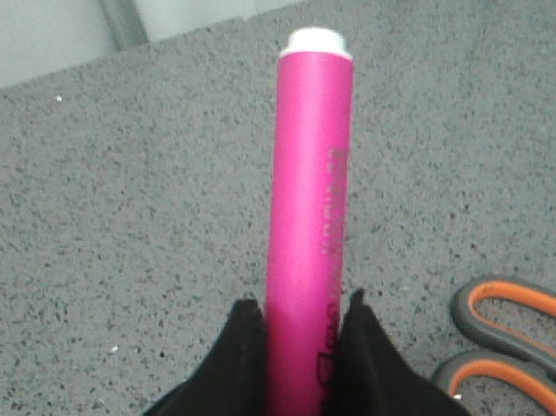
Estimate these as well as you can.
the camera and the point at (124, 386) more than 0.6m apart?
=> no
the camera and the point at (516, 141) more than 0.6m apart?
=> no
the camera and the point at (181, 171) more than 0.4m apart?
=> no
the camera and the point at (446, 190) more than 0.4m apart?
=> no
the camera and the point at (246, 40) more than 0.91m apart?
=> no
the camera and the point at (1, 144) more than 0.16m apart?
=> yes
